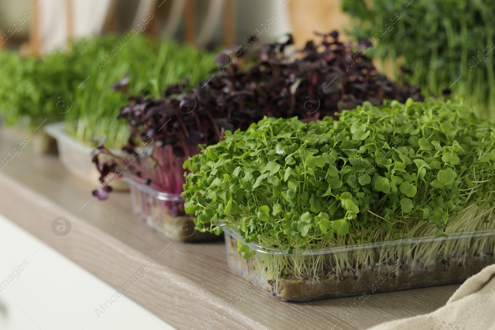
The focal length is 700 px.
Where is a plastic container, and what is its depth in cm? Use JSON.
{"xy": [164, 212], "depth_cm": 65.5}
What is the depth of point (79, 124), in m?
0.85
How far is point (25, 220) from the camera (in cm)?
76.0
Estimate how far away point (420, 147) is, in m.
0.54
